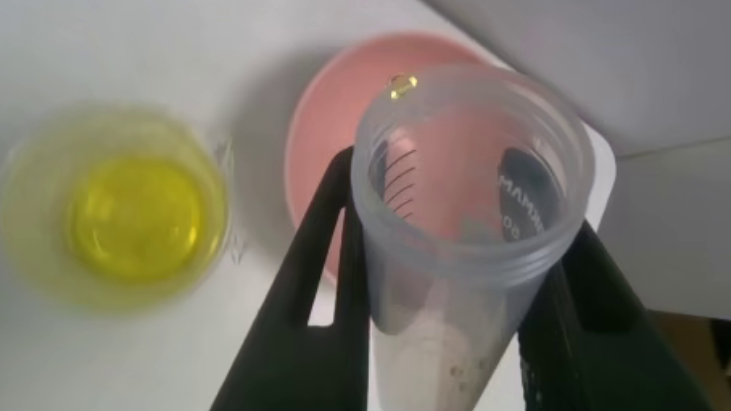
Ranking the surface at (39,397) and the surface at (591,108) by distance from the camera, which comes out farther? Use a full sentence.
Between the surface at (39,397) and the surface at (591,108), the greater distance from the camera belongs to the surface at (591,108).

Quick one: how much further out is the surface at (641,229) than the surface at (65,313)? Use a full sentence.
The offset in depth of the surface at (641,229) relative to the surface at (65,313) is 250 millimetres.

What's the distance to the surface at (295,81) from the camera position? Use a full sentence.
In this image, the depth of the surface at (295,81) is roughly 324 millimetres.

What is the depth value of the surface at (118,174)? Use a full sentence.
The z-distance from the camera to the surface at (118,174) is 286 millimetres.

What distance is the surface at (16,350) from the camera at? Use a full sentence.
The camera is separated from the surface at (16,350) by 270 millimetres.

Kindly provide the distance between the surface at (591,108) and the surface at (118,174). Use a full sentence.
The straight-line distance between the surface at (591,108) and the surface at (118,174) is 328 millimetres.

